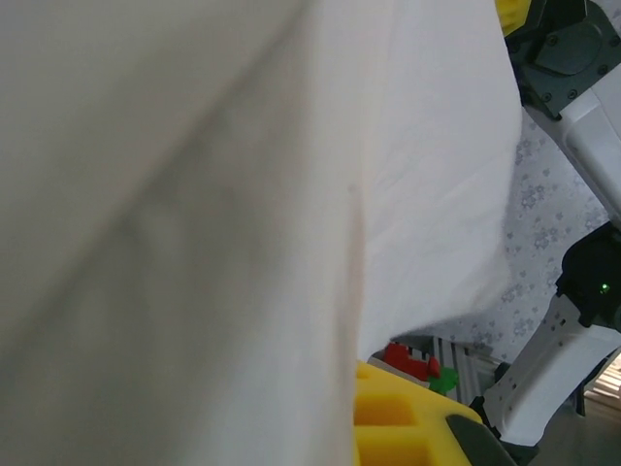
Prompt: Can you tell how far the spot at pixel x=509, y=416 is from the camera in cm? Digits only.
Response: 46.0

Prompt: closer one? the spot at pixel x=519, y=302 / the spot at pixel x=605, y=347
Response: spot at pixel x=605, y=347

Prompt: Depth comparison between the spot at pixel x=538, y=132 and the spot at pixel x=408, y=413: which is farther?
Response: spot at pixel x=538, y=132

